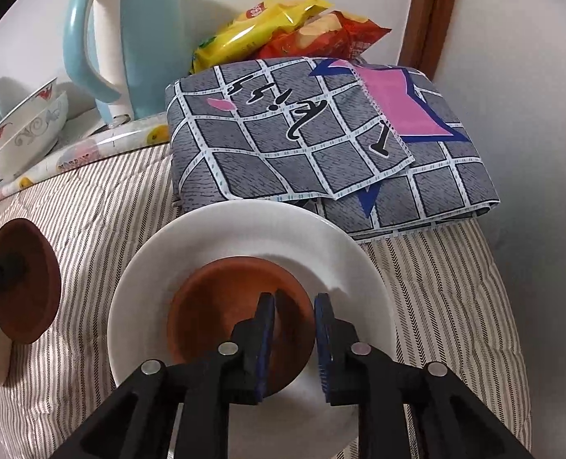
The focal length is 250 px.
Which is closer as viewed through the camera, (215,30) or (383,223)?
(383,223)

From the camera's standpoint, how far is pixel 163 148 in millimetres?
237

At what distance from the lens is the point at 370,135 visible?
18.3cm

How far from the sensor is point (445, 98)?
322 millimetres

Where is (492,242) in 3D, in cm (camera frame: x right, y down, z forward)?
(30.5, 1.6, 27.5)

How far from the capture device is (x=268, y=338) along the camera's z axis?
86 millimetres

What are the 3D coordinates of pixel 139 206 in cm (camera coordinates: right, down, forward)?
(-12.7, -2.0, 19.6)

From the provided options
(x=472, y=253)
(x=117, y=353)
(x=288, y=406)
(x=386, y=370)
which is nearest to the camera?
(x=386, y=370)

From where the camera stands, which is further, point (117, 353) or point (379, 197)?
point (379, 197)

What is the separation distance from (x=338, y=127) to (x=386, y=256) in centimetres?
10.8

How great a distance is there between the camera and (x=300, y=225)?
0.391 feet

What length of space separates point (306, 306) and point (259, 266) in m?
0.030

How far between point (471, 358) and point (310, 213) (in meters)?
0.159

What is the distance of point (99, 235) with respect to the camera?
7.13 inches

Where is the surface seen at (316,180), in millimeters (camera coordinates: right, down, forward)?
(24, -35, 174)

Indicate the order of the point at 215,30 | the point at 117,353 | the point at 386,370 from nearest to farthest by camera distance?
the point at 386,370
the point at 117,353
the point at 215,30

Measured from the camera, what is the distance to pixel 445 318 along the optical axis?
0.472 ft

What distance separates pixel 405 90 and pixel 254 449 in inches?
11.14

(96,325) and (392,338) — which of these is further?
(96,325)

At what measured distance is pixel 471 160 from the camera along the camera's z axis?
165 mm

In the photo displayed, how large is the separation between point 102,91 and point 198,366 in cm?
26.5

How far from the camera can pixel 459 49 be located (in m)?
0.244

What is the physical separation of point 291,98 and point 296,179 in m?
0.082
